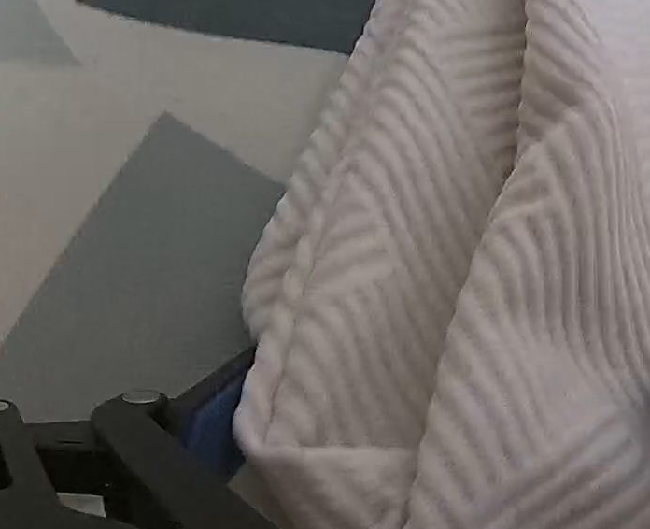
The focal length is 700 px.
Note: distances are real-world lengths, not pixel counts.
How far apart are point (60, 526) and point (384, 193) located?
0.329ft

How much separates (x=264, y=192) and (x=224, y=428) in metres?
0.08

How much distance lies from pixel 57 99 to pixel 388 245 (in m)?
0.12

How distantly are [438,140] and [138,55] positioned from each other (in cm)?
10.6

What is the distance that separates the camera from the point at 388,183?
0.15 m

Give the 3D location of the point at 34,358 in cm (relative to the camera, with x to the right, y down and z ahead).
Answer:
(-7.6, 2.5, 16.9)

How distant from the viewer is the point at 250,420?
129mm

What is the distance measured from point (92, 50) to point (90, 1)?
0.02m

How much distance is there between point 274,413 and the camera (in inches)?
5.15

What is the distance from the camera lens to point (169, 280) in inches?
7.10

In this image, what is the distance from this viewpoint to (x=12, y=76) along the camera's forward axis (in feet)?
0.65

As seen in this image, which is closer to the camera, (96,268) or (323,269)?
(323,269)

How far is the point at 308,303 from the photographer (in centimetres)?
14.0

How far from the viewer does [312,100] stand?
0.673 ft

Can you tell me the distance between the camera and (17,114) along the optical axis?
19.4 centimetres

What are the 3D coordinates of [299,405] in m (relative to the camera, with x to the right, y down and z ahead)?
(-0.005, 0.026, 0.131)

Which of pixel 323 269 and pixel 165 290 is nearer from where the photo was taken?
pixel 323 269

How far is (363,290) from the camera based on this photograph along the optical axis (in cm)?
14.1

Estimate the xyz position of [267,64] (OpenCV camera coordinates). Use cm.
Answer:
(-1.9, -6.1, 21.0)
